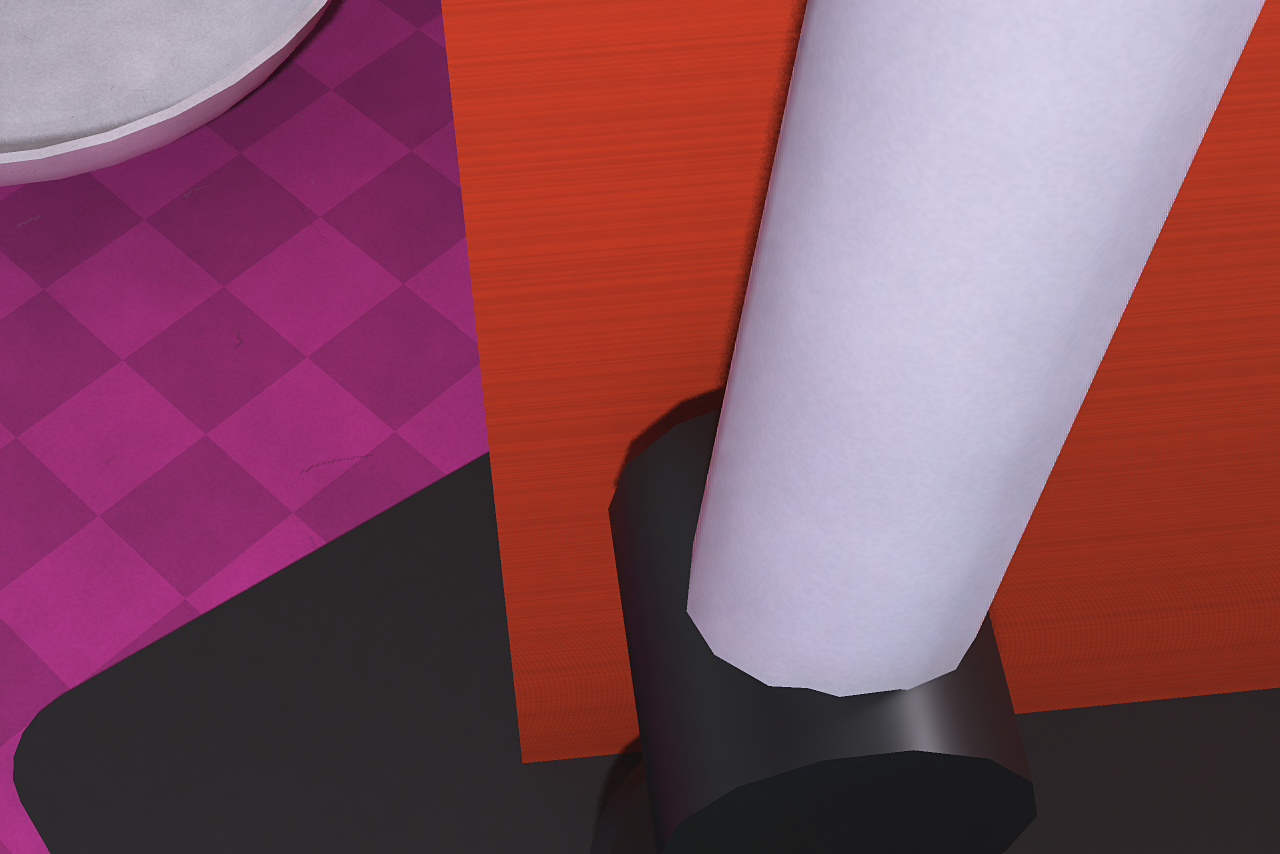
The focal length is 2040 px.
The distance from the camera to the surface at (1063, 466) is 342 mm.
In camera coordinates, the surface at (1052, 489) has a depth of 347 mm.
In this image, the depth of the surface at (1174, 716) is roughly 418 mm.
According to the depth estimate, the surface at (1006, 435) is 216 mm from the camera.
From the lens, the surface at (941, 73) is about 176 mm away.
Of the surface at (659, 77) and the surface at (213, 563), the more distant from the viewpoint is the surface at (213, 563).
